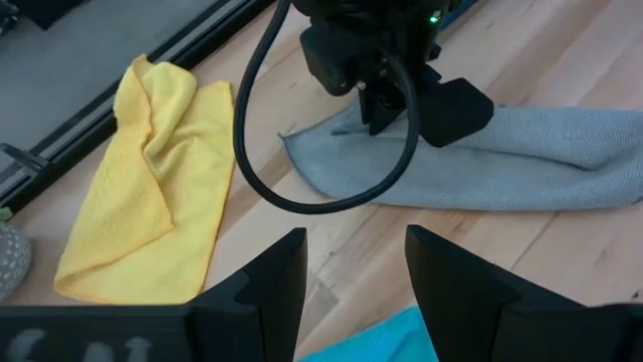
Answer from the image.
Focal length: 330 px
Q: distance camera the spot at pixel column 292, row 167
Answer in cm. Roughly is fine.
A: around 35 centimetres
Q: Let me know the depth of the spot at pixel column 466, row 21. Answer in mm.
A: around 397 millimetres
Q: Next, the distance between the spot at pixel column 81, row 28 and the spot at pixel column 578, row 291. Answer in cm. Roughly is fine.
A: around 272 centimetres
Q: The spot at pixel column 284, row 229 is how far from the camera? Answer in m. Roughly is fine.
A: around 0.33 metres
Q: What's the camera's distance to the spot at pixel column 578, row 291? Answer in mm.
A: around 259 millimetres
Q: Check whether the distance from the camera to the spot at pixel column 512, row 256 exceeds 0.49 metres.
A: no
